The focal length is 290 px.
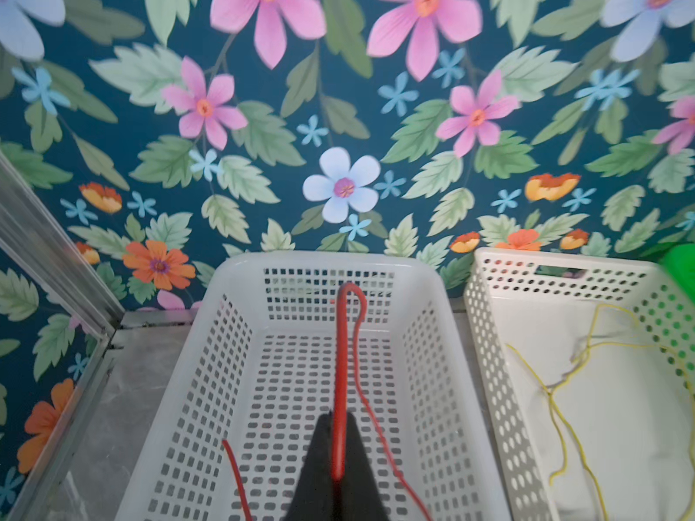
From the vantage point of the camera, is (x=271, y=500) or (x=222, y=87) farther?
(x=271, y=500)

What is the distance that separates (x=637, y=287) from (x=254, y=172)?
0.540 m

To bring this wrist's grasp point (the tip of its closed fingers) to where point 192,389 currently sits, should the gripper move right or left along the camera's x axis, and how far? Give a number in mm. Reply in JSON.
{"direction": "left", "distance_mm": 146}

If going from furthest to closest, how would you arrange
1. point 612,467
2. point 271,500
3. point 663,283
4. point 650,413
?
point 663,283 > point 650,413 > point 612,467 > point 271,500

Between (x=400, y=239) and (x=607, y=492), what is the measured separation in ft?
1.080

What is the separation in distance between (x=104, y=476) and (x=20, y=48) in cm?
37.1

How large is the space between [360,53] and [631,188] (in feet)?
1.230

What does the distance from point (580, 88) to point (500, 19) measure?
0.371 ft

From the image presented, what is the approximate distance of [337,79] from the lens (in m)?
0.260

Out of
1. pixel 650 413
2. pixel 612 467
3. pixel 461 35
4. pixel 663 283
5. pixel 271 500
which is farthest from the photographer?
pixel 663 283

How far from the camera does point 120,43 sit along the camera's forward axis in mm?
225

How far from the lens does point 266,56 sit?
0.243m

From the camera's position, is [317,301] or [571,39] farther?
[317,301]

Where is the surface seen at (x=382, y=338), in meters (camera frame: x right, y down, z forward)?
(0.047, 0.102, 0.403)

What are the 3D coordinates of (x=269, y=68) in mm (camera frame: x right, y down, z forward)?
(-67, -154, 249)

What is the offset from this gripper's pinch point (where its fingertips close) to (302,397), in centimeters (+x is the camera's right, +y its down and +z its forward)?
(-5.3, 10.4, 25.4)

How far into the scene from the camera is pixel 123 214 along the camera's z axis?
328 millimetres

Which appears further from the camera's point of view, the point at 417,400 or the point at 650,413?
the point at 650,413

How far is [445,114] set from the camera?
0.954 ft

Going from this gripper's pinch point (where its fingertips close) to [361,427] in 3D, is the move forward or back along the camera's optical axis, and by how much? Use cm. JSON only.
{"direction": "forward", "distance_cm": 23.0}

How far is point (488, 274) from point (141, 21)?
1.518 ft

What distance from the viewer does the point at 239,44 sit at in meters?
0.235

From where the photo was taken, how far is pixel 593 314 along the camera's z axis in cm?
44.5

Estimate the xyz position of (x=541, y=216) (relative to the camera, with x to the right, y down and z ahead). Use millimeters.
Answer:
(256, -54, 390)

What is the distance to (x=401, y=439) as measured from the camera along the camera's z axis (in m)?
0.318

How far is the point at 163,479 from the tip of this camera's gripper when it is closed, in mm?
237

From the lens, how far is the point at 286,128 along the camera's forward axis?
0.284 metres
